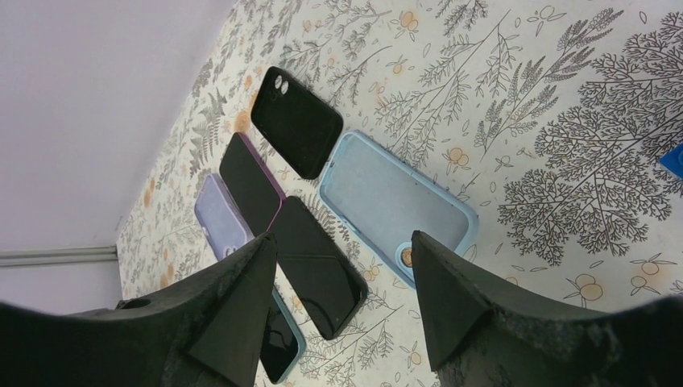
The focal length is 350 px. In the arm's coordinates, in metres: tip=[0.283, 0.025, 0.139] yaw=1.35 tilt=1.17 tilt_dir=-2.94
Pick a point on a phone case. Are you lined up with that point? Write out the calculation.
Phone case: pixel (385, 201)
Where the gripper would land if lowered straight down: (471, 238)
Offset right in the image ≈ -0.075 m
Offset up in the image ≈ 0.032 m
Image right, in the arm's axes = (cos(yaw), sin(yaw)) = (cos(1.35), sin(1.35)) = (0.219, 0.976)
Image up, in the arm's axes = (-sin(yaw), cos(yaw)) = (-0.976, 0.219)
Move = offset right × image right + offset up × image up = -0.075 × (0.219, 0.976) + 0.032 × (-0.976, 0.219) = (-0.048, -0.066) m
Goal = tip + move = (0.283, 0.025) + (-0.048, -0.066) = (0.235, -0.041) m
Distance to move = √((-0.048)² + (-0.066)²) = 0.082 m
Lined up (within 0.02 m)? 0.082 ≥ 0.02, so no
